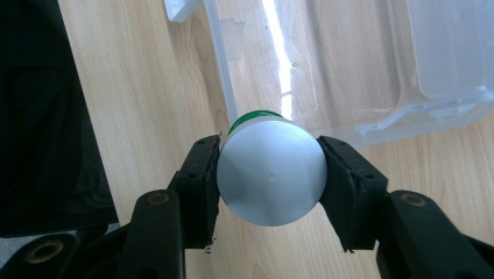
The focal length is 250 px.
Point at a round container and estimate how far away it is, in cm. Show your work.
Pixel: (272, 173)
Edges: (222, 147), (319, 196)
Size in the image = √((319 - 222)² + (196 - 147)²) = 109 px
Real size ≈ 3.9 cm
Distance from the camera = focal length × real size / size in the image = 250 × 3.9 / 109 = 8.9 cm
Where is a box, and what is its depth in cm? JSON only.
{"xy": [371, 69], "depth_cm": 27.0}
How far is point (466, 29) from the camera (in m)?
0.270
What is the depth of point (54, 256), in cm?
5.3
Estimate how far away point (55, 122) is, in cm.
32.1
